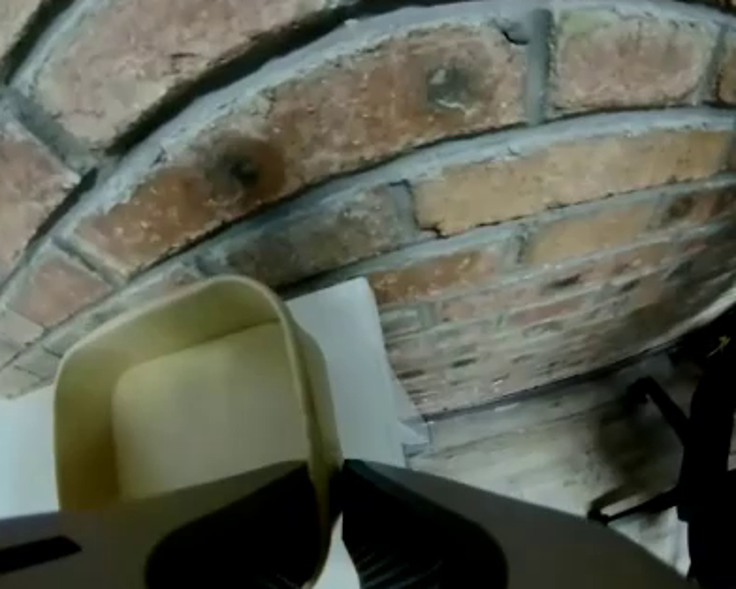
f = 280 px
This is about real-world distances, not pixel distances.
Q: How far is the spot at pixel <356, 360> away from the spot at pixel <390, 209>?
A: Approx. 8.2 cm.
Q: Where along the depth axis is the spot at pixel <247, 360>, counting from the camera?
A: Approx. 12.8 cm.
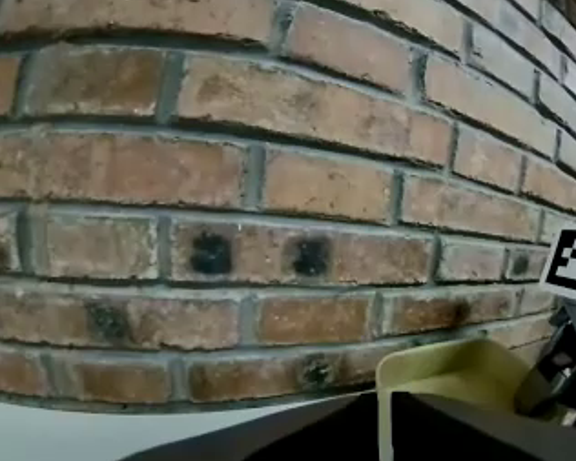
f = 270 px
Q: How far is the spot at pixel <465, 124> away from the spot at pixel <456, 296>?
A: Approx. 19.1 cm.
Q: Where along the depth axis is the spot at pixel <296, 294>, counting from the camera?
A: Approx. 23.5 cm.
